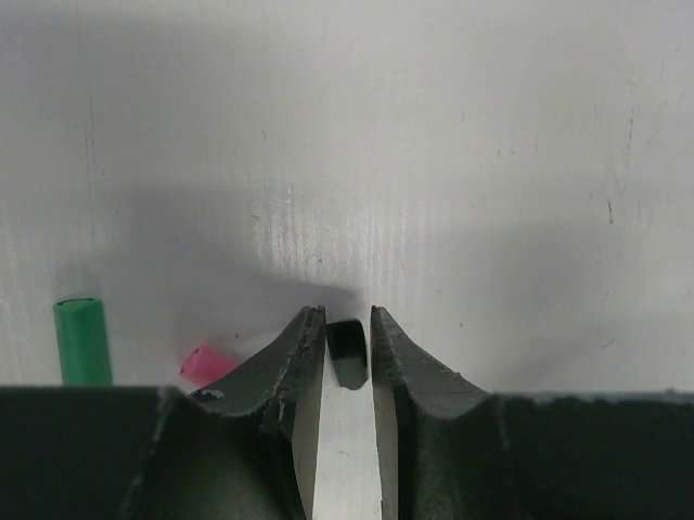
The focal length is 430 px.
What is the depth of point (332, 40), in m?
0.14
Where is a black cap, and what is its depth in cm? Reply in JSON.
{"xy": [347, 351], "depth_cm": 13.9}
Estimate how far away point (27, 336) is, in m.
0.12
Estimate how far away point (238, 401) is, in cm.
6.9
